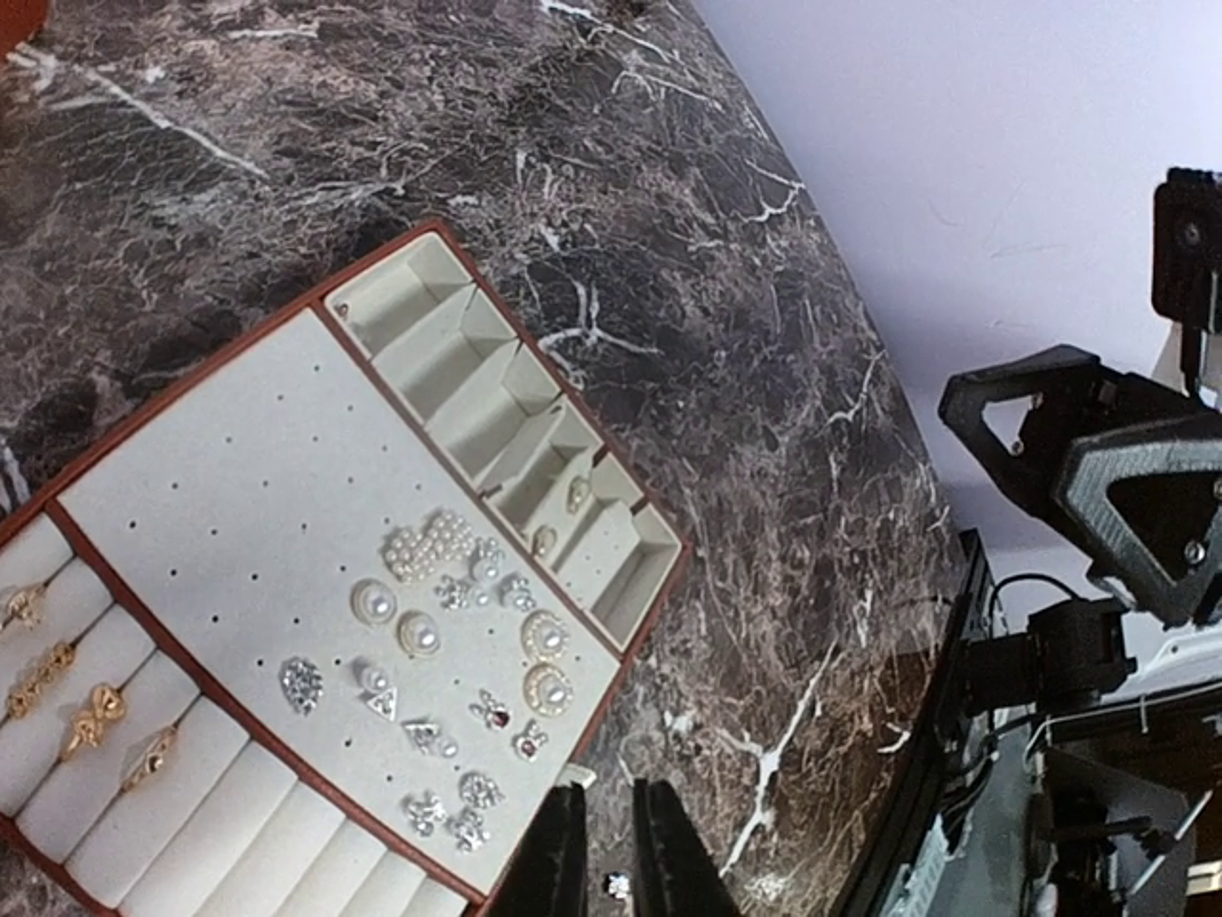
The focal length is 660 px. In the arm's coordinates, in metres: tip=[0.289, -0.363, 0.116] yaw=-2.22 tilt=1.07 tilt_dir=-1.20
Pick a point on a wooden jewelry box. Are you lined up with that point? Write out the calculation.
Wooden jewelry box: at (363, 572)
Going straight down, the gripper lands at: (390, 777)
Error right in the image ~ -0.011 m
Error up in the image ~ 0.052 m
Image right, in the arm's axes = (cos(yaw), sin(yaw)) = (cos(-2.22), sin(-2.22)) = (-0.605, -0.797)
Image up, in the arm's axes = (-sin(yaw), cos(yaw)) = (0.797, -0.605)
Move = error right * image right + error up * image up = -0.011 * (-0.605, -0.797) + 0.052 * (0.797, -0.605) = (0.048, -0.023) m
New position = tip + move = (0.289, -0.363) + (0.048, -0.023) = (0.337, -0.386) m
Distance to move = sqrt(0.048**2 + (-0.023)**2) = 0.053 m
Lined up (within 0.02 m)? 0.053 >= 0.02, so no
